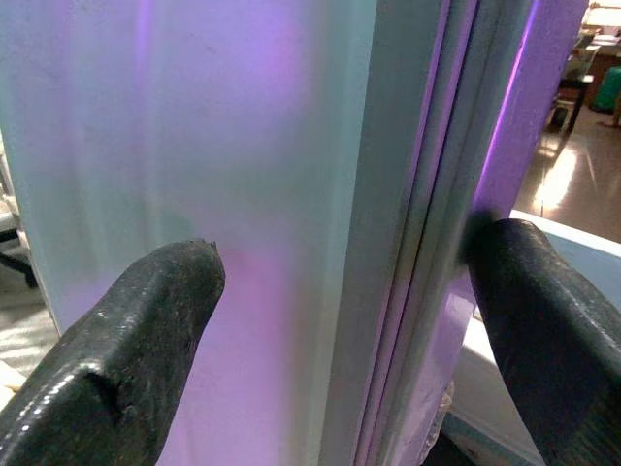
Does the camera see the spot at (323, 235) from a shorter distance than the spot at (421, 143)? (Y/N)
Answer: N.
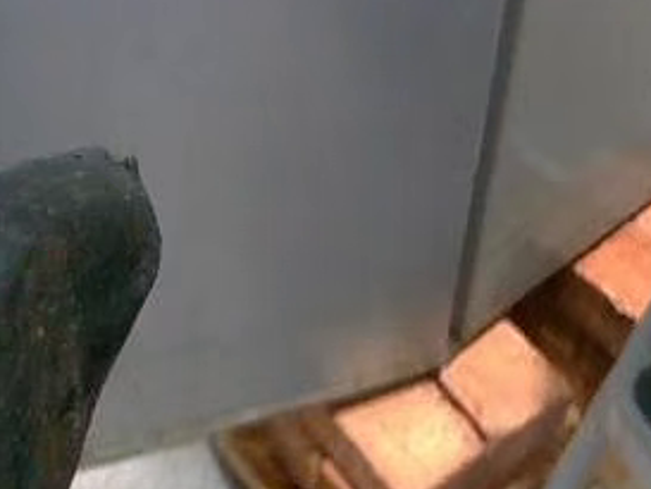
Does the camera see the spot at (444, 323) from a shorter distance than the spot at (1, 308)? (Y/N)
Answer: N.
